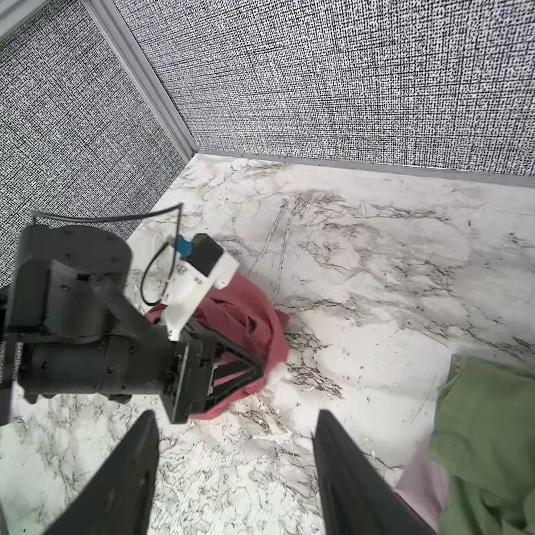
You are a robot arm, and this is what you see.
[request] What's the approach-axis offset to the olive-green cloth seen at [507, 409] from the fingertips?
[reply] 86 mm ahead.
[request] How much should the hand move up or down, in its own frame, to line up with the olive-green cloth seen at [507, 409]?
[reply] The gripper should go 105 mm down.
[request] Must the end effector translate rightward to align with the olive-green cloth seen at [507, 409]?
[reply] yes
